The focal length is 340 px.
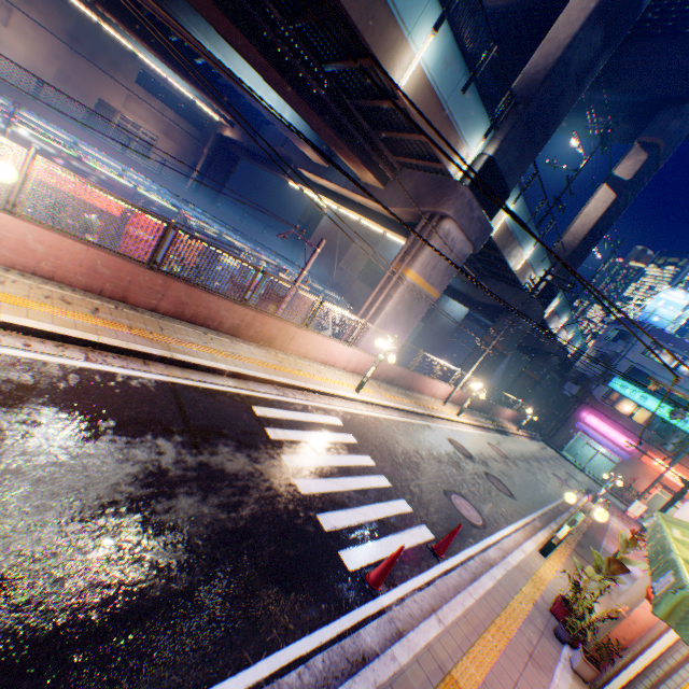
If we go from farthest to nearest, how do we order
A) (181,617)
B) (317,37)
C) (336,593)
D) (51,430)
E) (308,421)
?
(317,37) > (308,421) > (336,593) > (51,430) > (181,617)

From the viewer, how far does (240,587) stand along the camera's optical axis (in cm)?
424

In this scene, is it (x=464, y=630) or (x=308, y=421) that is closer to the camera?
(x=464, y=630)

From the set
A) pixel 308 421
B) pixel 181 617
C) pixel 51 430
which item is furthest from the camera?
pixel 308 421

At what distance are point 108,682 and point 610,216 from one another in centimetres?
3305

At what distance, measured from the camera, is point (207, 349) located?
8719mm

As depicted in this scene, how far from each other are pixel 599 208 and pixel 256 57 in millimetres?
24382

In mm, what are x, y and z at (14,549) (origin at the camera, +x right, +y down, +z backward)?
(-3135, 1949, -3273)

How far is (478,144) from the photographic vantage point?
14828mm

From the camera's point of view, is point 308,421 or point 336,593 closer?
point 336,593

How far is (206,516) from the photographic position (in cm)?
481

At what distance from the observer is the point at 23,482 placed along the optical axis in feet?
12.5

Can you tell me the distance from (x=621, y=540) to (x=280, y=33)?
17.5 meters

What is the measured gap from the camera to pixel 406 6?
10266 millimetres

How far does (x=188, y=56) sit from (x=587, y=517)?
36838 mm

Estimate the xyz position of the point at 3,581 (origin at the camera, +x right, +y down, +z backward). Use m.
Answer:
(-3.01, 2.10, -3.04)

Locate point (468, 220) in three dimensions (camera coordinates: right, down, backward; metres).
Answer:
(5.77, -5.77, -15.99)

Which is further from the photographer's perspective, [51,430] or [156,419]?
[156,419]

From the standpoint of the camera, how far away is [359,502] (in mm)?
7281

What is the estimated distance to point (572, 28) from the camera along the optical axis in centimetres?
1395

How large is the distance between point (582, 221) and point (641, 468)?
25.2m

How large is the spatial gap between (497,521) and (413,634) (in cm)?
722

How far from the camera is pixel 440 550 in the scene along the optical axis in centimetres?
729
